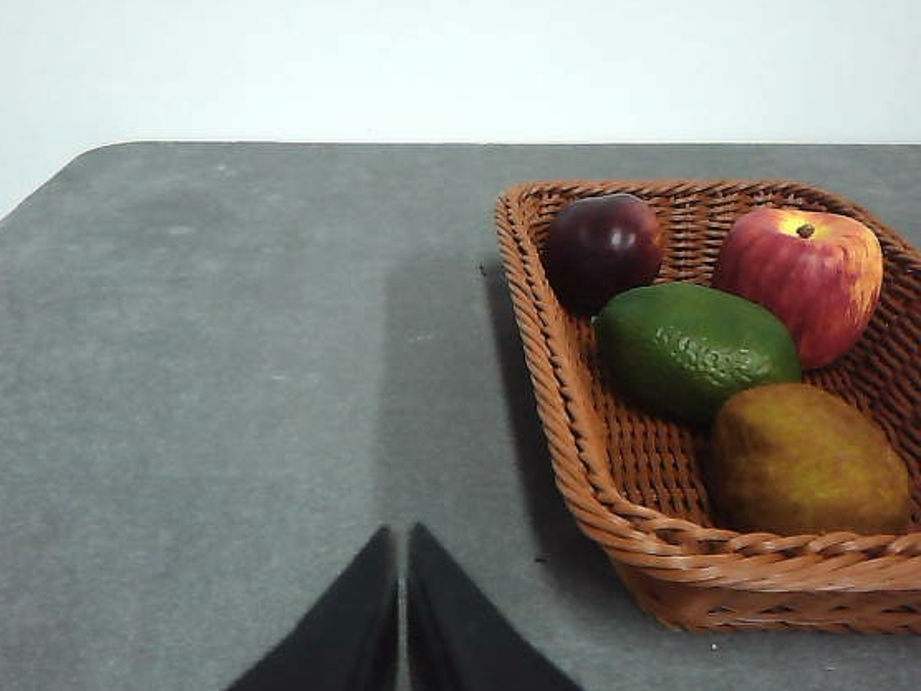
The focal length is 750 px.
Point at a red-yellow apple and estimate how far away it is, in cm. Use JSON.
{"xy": [800, 277], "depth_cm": 32.5}
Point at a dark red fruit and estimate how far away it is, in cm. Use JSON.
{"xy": [605, 251], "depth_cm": 37.4}
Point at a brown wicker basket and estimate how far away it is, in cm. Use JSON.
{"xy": [590, 449], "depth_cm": 22.9}
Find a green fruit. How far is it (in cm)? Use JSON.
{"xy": [693, 347], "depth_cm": 30.0}
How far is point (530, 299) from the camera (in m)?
0.318
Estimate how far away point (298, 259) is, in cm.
49.1
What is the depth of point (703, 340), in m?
0.300
